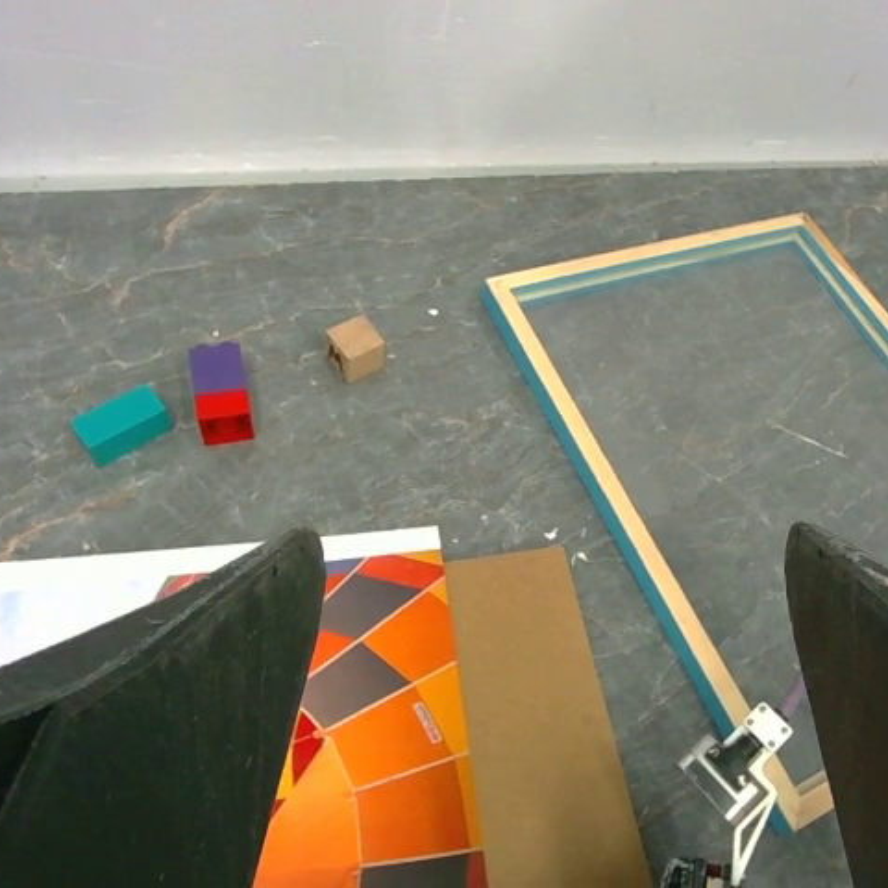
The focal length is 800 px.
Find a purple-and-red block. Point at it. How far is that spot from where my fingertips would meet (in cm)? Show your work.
Where the fingertips would meet: pixel (551, 546), depth: about 14.9 cm
Purple-and-red block: pixel (219, 380), depth: about 50.9 cm
Ahead = object depth - fingertip depth = 50.9 - 14.9 = 36.0 cm
Right of the fingertips: about -21.7 cm
Down from the fingertips: about -6.1 cm
Total distance = sqrt(ahead^2 + right^2 + down^2) = sqrt(36.0^2 + (-21.7)^2 + (-6.1)^2) = 42.5 cm
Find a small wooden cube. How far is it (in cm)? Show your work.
Pixel: (356, 346)
Edges: (342, 322), (369, 375)
Size in the image = sqrt((369 - 342)^2 + (375 - 322)^2) = 59 px
Real size: about 4.1 cm
Distance = focal length * real size / size in the image = 800 * 4.1 / 59 = 55.6 cm
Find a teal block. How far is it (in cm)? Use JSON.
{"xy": [126, 420], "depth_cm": 49.1}
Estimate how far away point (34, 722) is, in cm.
6.8
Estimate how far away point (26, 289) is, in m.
0.551
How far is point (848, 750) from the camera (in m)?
0.117
